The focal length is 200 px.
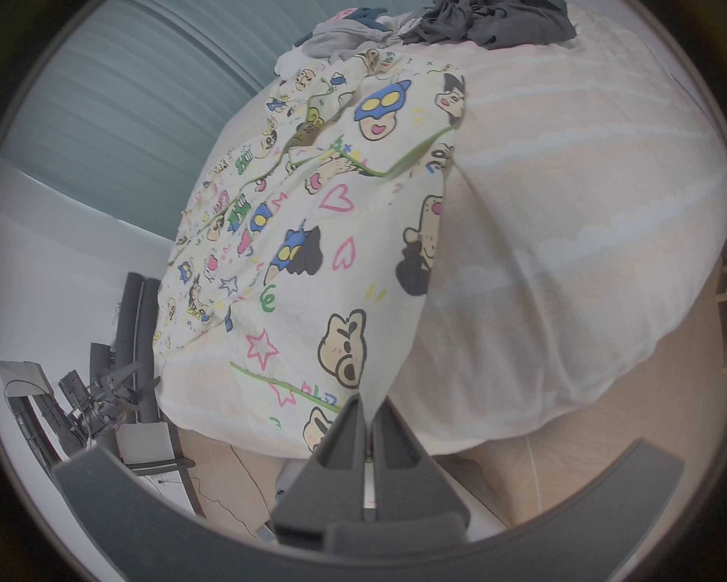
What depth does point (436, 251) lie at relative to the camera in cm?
9.9

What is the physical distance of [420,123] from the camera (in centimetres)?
11.5

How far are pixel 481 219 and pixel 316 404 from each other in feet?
0.445

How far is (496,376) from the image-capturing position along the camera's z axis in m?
0.078

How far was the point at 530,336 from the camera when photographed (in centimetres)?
7.4

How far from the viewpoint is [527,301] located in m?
0.077

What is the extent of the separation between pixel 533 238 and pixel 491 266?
30mm

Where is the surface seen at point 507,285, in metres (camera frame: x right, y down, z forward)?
(0.070, -0.003, 0.082)

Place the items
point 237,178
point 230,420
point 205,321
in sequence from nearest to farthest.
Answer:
point 230,420, point 205,321, point 237,178

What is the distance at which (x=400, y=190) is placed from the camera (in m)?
0.112

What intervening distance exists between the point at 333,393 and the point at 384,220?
10.0 cm

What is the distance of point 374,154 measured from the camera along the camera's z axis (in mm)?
125

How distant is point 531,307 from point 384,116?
0.541ft

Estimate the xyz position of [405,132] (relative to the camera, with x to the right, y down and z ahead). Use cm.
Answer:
(3.1, -11.6, 11.7)

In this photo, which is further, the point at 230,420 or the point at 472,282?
the point at 230,420

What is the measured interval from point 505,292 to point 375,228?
77 mm

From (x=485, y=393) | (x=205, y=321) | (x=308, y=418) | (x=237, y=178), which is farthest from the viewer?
(x=237, y=178)

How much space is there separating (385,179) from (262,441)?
0.245 meters

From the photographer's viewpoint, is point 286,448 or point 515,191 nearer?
point 515,191

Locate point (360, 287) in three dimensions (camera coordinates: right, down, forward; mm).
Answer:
(-1, -2, 102)

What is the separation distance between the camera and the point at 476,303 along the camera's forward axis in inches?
3.39

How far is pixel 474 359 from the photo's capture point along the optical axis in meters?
0.083

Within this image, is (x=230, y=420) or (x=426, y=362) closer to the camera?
(x=426, y=362)
